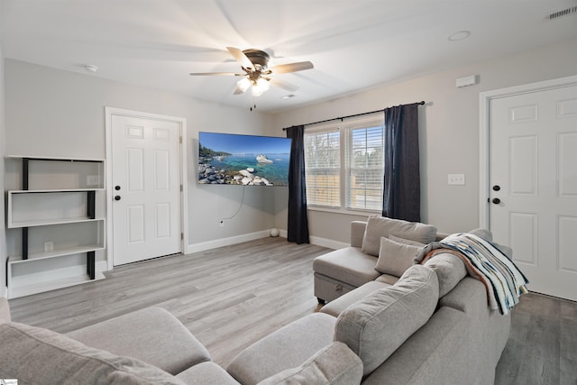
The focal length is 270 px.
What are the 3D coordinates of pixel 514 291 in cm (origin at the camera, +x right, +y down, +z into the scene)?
(129, 57, 153)

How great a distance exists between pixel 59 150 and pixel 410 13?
13.4ft

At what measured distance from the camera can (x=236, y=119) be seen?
5070mm

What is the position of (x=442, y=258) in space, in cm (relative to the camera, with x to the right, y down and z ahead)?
(83, 36, 145)

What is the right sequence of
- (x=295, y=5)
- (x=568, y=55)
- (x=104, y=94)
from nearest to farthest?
(x=295, y=5) → (x=568, y=55) → (x=104, y=94)

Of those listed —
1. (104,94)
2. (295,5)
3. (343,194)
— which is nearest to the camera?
(295,5)

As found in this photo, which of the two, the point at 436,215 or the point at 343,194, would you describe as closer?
the point at 436,215

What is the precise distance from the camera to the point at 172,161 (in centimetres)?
429

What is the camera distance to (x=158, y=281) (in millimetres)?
3266

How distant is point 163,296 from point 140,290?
14.2 inches

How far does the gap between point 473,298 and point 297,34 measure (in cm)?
247

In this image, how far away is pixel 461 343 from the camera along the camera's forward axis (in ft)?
3.45

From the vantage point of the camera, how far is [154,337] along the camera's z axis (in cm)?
135

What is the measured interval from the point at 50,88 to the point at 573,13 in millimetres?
5321

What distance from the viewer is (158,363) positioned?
1.17 metres

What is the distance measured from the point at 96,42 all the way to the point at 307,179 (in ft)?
11.7

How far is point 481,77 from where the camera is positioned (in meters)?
3.11

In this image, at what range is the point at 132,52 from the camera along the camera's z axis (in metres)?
2.86

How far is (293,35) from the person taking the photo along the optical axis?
2.53 metres

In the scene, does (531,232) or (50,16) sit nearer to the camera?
(50,16)

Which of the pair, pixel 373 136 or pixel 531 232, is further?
pixel 373 136

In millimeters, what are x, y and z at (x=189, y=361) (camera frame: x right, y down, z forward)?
(-454, 775, 1233)

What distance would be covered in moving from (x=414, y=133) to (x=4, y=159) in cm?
483
